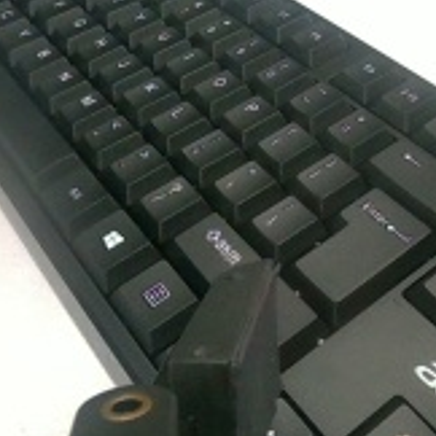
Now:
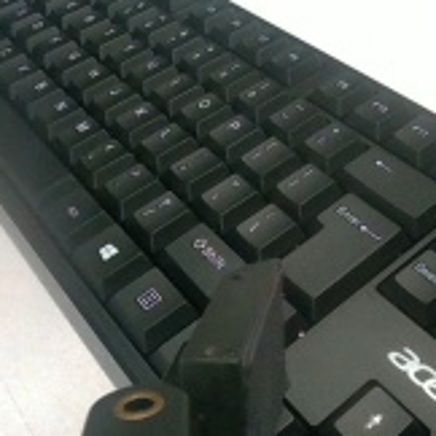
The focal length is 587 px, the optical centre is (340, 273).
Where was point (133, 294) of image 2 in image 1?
[139, 288]
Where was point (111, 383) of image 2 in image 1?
[112, 383]
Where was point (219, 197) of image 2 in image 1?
[234, 186]
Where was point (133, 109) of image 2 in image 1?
[142, 84]
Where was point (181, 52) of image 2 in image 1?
[195, 25]
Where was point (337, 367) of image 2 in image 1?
[360, 380]
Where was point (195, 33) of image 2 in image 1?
[210, 5]
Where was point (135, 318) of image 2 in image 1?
[141, 315]
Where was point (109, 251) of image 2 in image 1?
[113, 239]
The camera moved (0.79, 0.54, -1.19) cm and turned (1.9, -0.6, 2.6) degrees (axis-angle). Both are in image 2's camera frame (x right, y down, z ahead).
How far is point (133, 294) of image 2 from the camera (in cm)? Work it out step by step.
Match in image 1: (139, 288)
Lens distortion: small
Without the rotation = (139, 288) rotated by (-1.9, 0.6, -2.6) degrees = (147, 316)
Parallax in y = 316 - 294 = 22 px
Pixels from centre = 316 - 273 = 43 px
Depth = (focal length * move down - pixels from centre * move ahead) / parallax = (587 * 0.54 - 43 * (-1.19)) / 22 = (316.98 - (-51.17)) / 22 = 368.15 / 22 = 16.7 cm
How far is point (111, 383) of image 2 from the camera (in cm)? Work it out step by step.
Match in image 1: (112, 383)
Lens distortion: small
Without the rotation = (112, 383) rotated by (-1.9, 0.6, -2.6) degrees = (123, 413)
Parallax in y = 413 - 383 = 30 px
Pixels from centre = 413 - 273 = 140 px
Depth = (focal length * move down - pixels from centre * move ahead) / parallax = (587 * 0.54 - 140 * (-1.19)) / 30 = (316.98 - (-166.6)) / 30 = 483.58 / 30 = 16.1 cm
